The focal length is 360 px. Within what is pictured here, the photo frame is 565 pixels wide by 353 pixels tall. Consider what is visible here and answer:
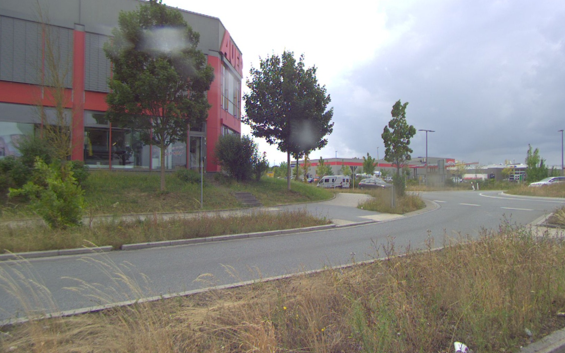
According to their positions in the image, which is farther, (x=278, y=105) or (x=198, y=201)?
(x=278, y=105)

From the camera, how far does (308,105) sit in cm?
1996

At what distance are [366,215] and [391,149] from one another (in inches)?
440

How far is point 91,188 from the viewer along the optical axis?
51.3ft

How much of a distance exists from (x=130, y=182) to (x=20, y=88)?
8.55 metres

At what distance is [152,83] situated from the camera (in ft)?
49.1

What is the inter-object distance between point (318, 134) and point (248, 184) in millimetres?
5151

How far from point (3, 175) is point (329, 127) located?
15514mm

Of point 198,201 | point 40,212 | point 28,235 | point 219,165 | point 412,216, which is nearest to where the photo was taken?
point 28,235

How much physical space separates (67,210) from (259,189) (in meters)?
12.7

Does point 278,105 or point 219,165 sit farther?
point 219,165

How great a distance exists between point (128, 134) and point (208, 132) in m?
5.30

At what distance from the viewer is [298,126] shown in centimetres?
1980

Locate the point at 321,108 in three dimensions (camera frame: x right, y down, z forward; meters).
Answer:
(2.28, -3.88, 21.14)

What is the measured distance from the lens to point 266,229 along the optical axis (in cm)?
1006

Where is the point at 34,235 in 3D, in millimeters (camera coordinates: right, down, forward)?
(-5358, 1215, 7517)

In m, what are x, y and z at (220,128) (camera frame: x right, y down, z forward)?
(-4.59, -3.40, 25.97)

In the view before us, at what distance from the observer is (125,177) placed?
18540 mm

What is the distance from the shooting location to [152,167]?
22763mm

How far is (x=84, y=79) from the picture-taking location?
20670 millimetres

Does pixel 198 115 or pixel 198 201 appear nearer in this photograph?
pixel 198 201

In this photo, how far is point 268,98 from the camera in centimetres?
2054

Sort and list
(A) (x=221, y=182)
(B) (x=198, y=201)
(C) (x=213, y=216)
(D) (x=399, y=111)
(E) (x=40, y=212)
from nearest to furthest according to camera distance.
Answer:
(E) (x=40, y=212) → (C) (x=213, y=216) → (B) (x=198, y=201) → (A) (x=221, y=182) → (D) (x=399, y=111)
